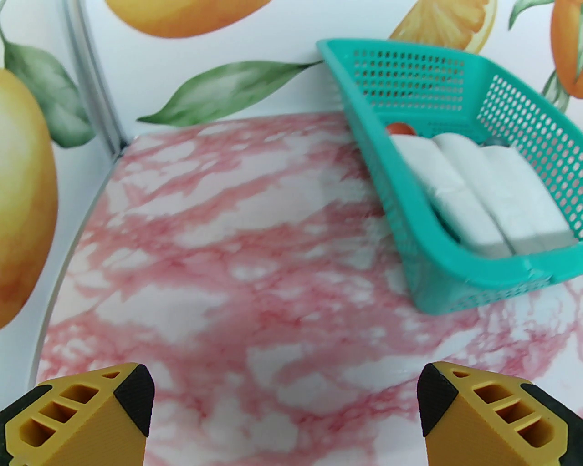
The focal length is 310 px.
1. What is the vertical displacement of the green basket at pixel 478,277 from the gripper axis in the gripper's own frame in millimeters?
Up by 24 millimetres
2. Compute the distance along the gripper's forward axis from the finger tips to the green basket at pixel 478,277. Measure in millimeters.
14 millimetres
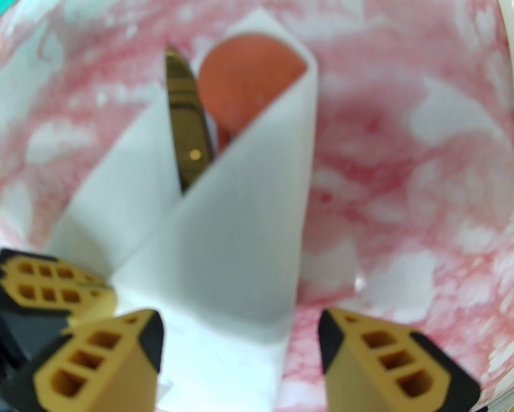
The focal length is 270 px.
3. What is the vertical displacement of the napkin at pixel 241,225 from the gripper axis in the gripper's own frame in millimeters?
Up by 26 millimetres
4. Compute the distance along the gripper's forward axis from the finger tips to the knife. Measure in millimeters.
50 millimetres
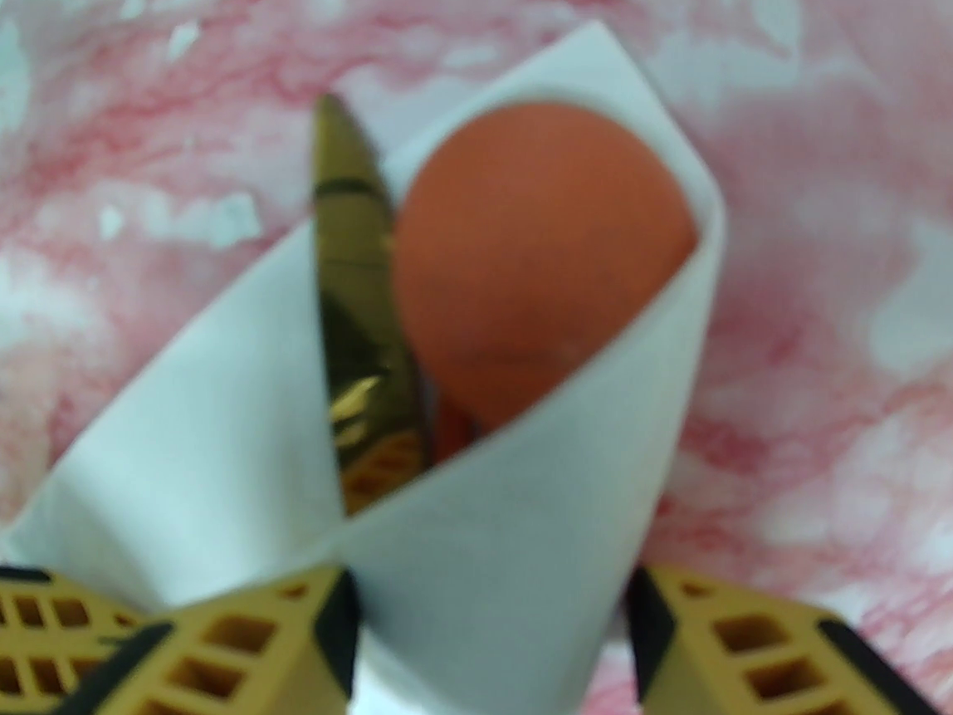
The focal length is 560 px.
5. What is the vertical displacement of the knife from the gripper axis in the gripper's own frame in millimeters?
Up by 54 millimetres
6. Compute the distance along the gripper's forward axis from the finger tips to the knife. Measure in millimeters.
16 millimetres
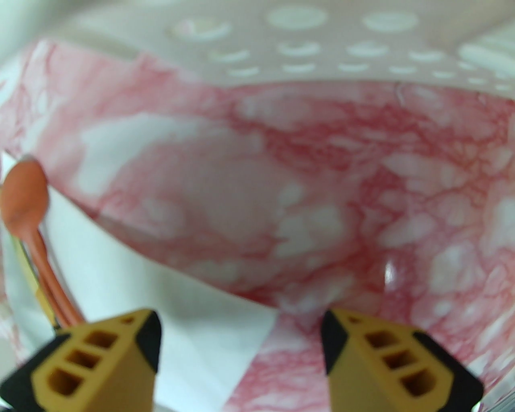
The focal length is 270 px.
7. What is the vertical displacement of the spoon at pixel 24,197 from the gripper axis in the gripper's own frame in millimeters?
Up by 35 millimetres
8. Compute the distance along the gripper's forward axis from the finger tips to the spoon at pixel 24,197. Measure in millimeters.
34 millimetres
